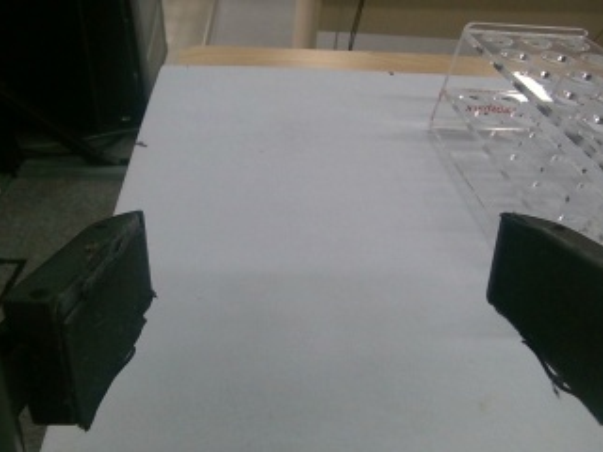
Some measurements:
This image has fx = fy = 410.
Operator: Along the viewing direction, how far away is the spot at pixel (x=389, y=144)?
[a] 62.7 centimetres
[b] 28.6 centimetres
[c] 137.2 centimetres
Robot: [b]
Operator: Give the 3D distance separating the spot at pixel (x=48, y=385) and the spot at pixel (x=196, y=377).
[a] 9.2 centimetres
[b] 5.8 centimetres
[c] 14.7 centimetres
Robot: [a]
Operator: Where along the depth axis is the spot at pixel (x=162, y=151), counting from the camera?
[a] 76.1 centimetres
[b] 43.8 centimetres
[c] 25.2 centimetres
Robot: [c]
